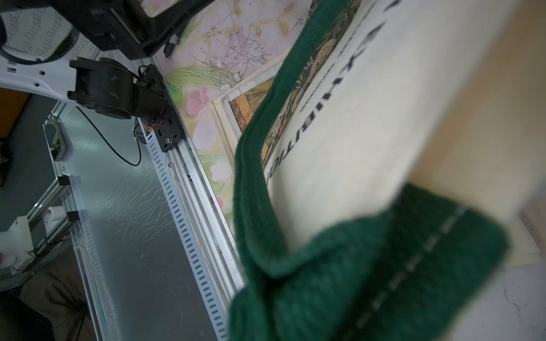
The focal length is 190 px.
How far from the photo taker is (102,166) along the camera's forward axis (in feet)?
1.81

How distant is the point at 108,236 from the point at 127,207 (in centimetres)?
12.0

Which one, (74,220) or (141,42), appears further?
(74,220)

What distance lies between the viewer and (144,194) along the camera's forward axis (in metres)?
0.48

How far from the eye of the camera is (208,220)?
39.6 centimetres

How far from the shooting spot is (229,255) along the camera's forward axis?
37.5 centimetres

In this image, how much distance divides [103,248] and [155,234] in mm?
236

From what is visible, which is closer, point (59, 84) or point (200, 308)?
point (59, 84)

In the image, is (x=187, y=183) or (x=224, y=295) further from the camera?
(x=187, y=183)

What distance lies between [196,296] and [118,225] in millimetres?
298

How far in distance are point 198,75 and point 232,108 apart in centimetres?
11.7

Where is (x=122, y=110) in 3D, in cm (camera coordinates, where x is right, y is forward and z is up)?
(-27.1, 35.0, 9.6)

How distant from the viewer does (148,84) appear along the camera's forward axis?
0.45 metres

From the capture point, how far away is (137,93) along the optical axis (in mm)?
385

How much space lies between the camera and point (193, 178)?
412mm

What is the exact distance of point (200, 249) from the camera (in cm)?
40.0

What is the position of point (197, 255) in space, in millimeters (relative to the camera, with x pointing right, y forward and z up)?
(-154, 406, -175)
